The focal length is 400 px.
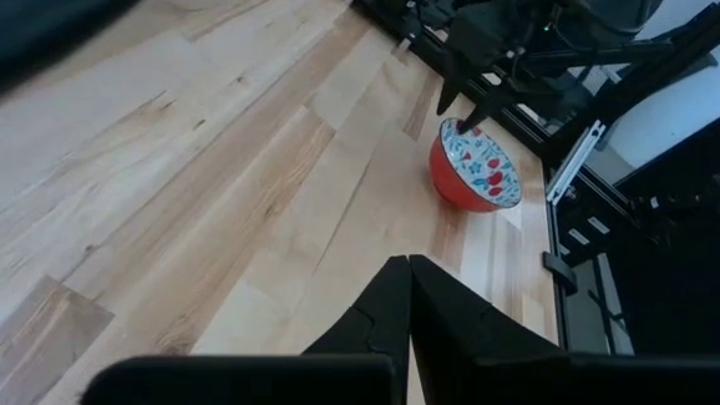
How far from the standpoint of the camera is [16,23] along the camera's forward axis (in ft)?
0.949

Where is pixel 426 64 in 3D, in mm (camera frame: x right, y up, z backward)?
(108, 223, -647)

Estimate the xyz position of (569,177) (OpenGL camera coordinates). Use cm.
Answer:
(33.2, 3.9, -62.4)

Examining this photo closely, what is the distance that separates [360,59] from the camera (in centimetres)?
53.5

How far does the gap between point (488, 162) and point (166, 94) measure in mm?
351

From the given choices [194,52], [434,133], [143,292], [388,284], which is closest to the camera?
[388,284]

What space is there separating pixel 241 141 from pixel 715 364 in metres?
0.340

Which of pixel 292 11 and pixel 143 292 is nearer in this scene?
pixel 143 292

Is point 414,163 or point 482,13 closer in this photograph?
point 482,13

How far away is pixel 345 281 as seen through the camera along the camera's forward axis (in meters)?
0.319

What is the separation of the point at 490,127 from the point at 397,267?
0.606m

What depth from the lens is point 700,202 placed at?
0.665 m

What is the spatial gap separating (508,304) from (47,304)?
38.1 centimetres

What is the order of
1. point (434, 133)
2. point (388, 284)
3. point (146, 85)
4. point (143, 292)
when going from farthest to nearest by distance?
point (434, 133), point (146, 85), point (143, 292), point (388, 284)

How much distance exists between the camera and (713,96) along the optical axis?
2.555 meters

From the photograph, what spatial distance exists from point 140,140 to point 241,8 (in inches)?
9.33

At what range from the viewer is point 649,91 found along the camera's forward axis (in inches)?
22.72

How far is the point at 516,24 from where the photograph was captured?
37.6 centimetres

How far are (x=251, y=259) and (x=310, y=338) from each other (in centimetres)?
6.8

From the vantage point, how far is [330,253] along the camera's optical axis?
1.071 ft

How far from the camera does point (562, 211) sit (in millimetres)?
735

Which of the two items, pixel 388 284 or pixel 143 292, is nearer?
pixel 388 284

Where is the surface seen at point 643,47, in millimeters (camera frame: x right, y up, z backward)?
(397, 217, -548)
